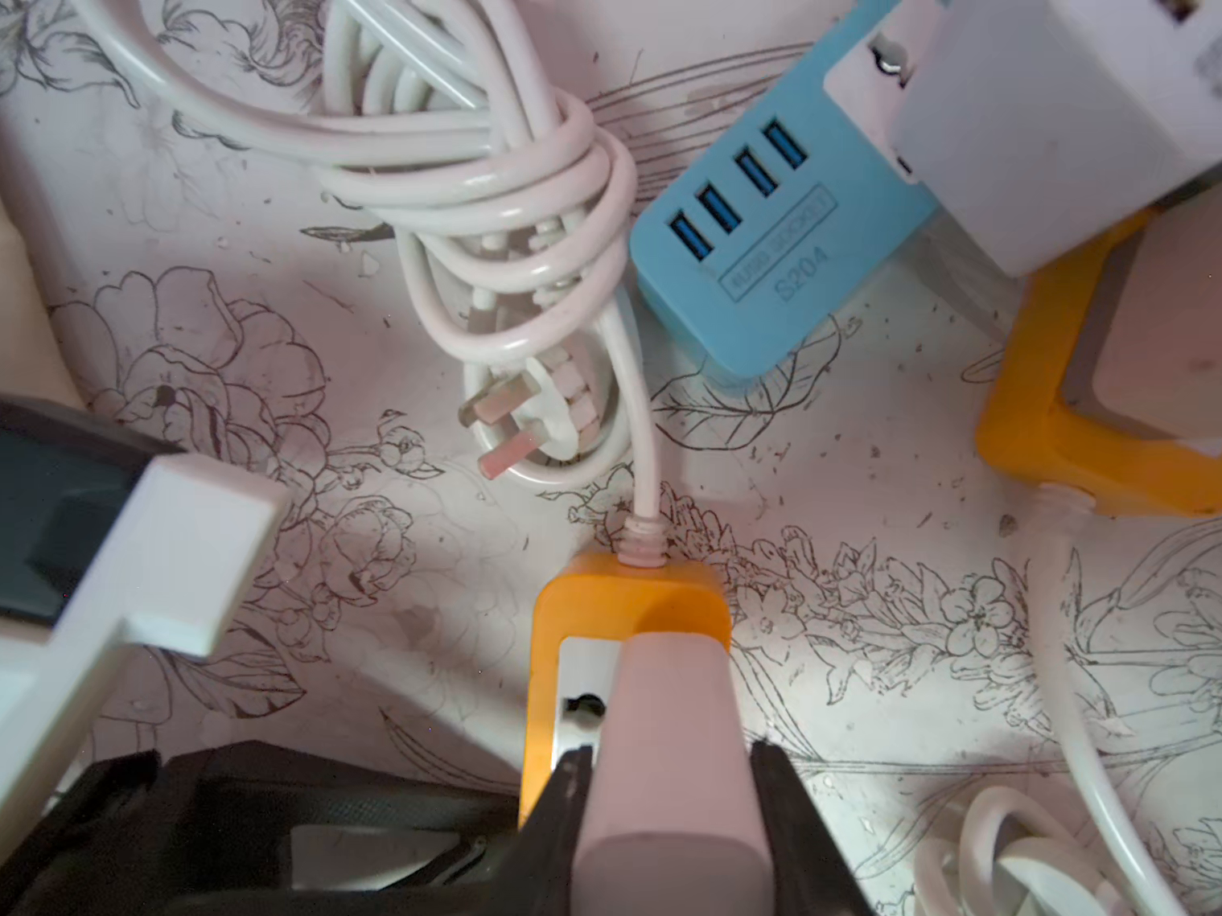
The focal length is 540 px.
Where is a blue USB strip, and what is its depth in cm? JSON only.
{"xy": [763, 241], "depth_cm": 13.4}
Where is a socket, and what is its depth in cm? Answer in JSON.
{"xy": [546, 650], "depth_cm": 12.8}
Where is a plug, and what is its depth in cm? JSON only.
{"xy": [674, 735], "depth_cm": 8.9}
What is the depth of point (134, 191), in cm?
17.3
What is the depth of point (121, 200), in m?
0.173
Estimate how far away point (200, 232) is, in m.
0.172
